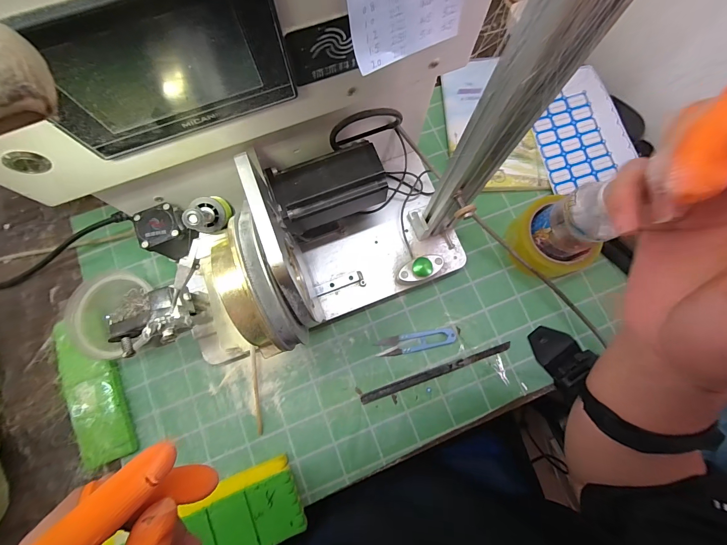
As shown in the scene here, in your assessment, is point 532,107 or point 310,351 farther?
point 310,351

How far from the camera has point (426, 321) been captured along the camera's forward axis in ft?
1.381

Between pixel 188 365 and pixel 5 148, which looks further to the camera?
pixel 188 365

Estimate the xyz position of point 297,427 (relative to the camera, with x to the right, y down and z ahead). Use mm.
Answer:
(-82, 192, 399)

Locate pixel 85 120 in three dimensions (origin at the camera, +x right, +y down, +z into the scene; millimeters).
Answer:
(-160, -88, 186)

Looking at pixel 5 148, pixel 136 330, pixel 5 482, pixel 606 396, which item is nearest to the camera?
pixel 5 148

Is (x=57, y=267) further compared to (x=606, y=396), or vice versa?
(x=57, y=267)

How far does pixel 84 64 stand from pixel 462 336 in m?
0.415

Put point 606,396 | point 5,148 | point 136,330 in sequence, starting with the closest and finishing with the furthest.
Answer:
point 5,148 < point 606,396 < point 136,330

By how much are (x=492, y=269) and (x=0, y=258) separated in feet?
2.247

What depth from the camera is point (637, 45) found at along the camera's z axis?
42.3 cm

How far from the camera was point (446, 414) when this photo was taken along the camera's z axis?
1.309 ft

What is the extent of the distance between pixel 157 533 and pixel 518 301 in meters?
0.418

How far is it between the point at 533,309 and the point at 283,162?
36.2 centimetres

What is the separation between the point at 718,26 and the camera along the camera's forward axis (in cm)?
35.2

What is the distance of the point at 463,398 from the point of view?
40.2 cm

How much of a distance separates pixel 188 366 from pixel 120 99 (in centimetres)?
33.1

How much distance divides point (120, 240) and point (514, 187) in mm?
557

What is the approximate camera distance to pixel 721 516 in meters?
0.226

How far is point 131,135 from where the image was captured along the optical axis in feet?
0.676

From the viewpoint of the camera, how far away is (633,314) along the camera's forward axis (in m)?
0.184

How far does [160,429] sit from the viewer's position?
0.401 metres

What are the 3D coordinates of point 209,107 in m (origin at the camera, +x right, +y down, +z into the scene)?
(-0.101, -0.108, 0.210)
